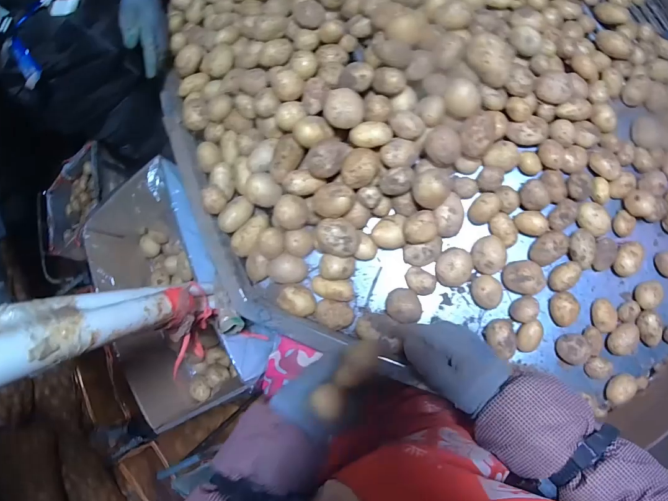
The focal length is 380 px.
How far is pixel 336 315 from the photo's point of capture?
0.523 metres

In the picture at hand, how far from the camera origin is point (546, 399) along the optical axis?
1.035 ft

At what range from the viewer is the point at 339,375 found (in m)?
0.415

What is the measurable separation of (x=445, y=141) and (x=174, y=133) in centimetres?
43.6

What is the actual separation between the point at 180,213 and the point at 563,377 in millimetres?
658

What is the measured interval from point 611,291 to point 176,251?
0.839 metres

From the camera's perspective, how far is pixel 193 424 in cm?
101.1

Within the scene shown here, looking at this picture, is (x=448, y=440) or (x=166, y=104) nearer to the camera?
(x=448, y=440)

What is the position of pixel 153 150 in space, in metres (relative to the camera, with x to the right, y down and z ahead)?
(-0.511, -0.259, 0.934)

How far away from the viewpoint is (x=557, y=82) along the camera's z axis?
434 mm

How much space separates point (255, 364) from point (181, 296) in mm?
229

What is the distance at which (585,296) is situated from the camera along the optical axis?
0.480m

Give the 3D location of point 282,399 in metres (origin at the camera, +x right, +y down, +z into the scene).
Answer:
(-0.069, 0.170, 0.425)

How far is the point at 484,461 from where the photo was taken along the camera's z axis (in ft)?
1.069

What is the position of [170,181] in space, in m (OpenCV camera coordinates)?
(-0.296, -0.116, 0.621)

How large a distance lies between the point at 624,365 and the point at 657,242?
21.8cm

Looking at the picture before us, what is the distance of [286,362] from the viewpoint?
1.826 feet

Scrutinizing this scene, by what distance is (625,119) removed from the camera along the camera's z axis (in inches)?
19.22

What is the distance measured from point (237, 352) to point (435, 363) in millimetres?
312
